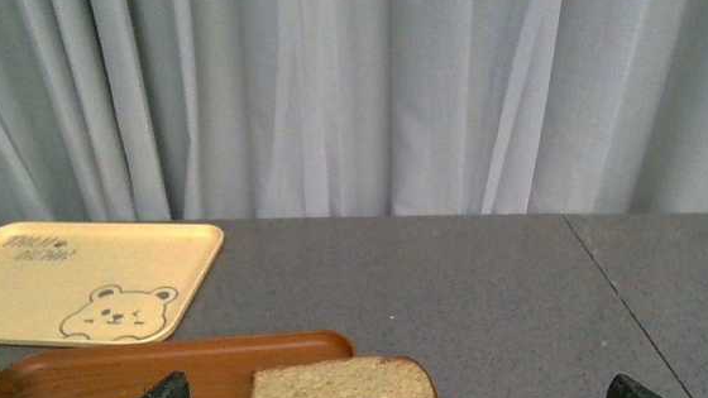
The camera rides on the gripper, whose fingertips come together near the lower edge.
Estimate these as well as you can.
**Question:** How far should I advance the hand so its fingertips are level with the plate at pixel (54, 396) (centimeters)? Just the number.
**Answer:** 23.8

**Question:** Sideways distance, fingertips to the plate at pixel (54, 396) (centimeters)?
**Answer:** left 26.5

